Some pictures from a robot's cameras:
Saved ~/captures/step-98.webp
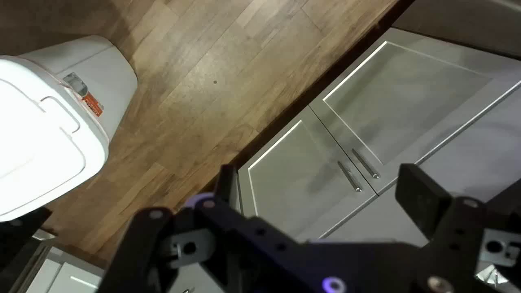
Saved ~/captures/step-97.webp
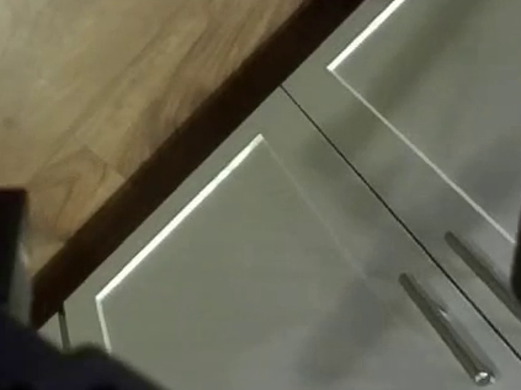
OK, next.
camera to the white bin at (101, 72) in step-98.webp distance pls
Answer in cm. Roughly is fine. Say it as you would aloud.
Eighty-nine centimetres
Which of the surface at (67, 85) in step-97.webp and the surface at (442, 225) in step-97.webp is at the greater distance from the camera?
The surface at (67, 85) in step-97.webp
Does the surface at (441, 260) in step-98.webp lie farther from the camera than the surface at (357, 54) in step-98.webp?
Nope
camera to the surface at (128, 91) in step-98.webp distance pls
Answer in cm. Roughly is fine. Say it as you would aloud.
One hundred five centimetres
